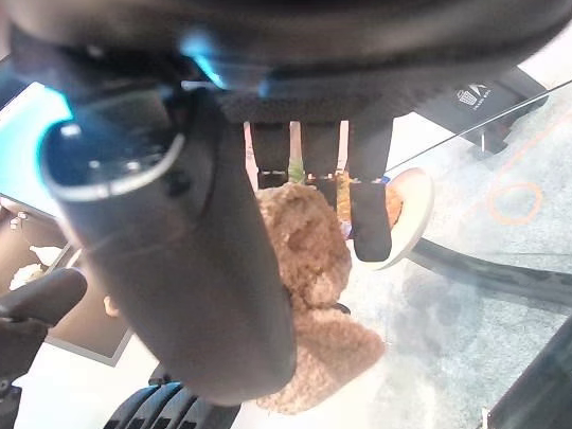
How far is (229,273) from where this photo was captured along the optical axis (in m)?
0.06

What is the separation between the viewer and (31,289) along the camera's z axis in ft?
0.49

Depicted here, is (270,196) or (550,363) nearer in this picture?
(270,196)

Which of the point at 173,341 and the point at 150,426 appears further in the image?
the point at 150,426

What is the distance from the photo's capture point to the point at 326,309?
3.84 inches

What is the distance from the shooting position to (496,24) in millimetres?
46

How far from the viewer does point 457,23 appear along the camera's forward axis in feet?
0.15

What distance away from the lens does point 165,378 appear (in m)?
0.21

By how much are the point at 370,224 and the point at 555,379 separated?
0.707ft

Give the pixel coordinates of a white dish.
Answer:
[409,211]

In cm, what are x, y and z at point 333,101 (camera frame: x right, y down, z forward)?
(1.0, -2.4, 6.6)

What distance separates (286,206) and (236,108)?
0.04 m

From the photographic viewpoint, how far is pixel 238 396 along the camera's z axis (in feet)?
0.27

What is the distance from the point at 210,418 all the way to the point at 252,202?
0.16 m

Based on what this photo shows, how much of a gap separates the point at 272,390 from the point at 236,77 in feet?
0.25

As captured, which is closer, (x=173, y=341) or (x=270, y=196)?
(x=173, y=341)

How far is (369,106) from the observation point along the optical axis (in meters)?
0.07

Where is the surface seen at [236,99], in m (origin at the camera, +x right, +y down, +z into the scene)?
(-0.010, -0.023, 0.063)
